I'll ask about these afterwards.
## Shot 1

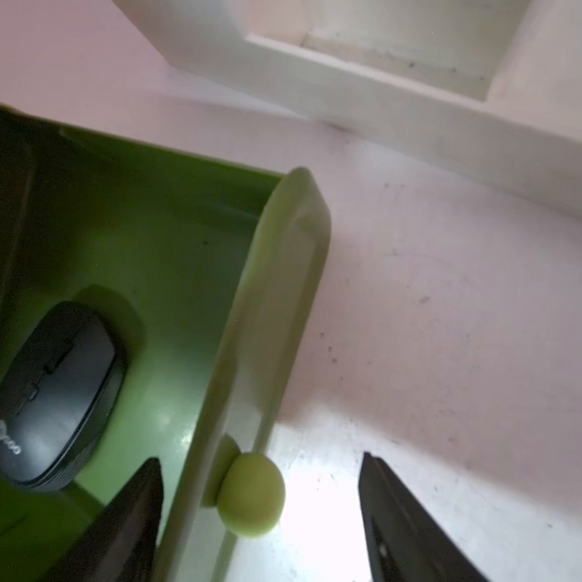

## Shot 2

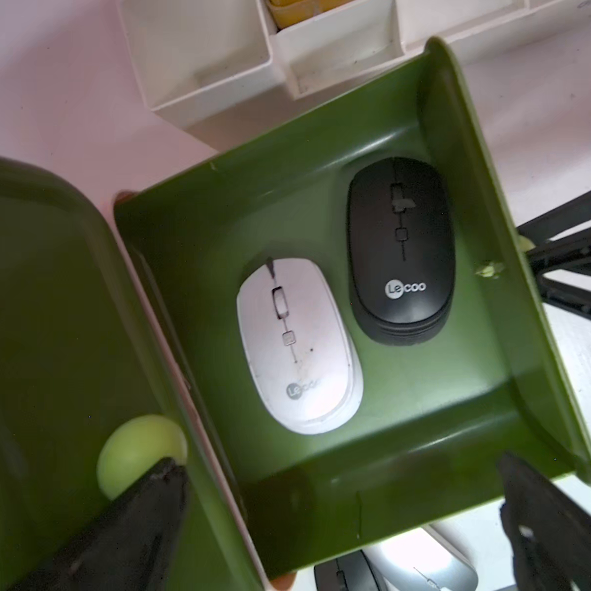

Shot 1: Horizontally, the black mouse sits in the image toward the left.
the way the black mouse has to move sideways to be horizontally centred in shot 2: left.
